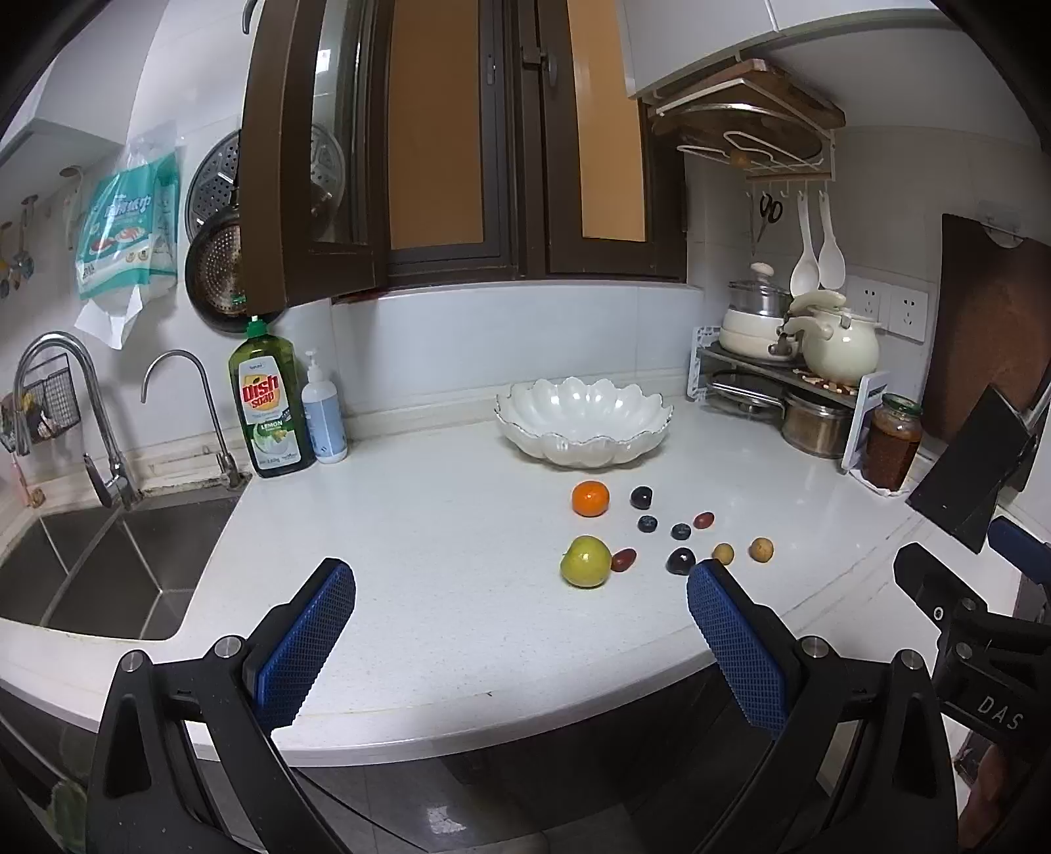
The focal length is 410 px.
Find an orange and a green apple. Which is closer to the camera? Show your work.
Orange: at (589, 496), depth ≈ 46.2 cm
Green apple: at (585, 564), depth ≈ 34.8 cm
Compare the depths: 34.8 < 46.2
Answer: green apple
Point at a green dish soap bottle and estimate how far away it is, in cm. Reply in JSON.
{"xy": [264, 381], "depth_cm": 51.4}
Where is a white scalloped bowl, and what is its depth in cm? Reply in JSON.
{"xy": [575, 425], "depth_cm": 70.9}
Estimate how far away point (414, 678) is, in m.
0.272
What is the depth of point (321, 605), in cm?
8.5
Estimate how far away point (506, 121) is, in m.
0.650
